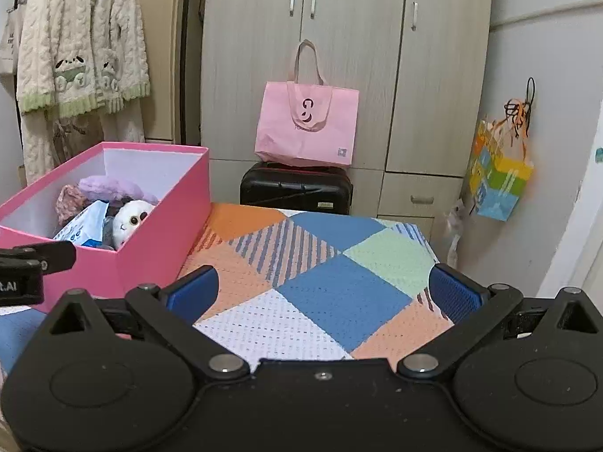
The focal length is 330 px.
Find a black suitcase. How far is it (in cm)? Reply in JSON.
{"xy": [296, 188], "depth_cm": 101.6}
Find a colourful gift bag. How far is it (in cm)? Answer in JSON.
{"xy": [500, 175], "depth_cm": 80.1}
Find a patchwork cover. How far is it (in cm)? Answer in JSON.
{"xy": [337, 293], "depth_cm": 37.5}
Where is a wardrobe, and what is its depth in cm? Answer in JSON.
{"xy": [350, 19], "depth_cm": 101.8}
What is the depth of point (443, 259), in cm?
122.9
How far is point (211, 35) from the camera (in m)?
1.023
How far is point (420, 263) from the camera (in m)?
0.448
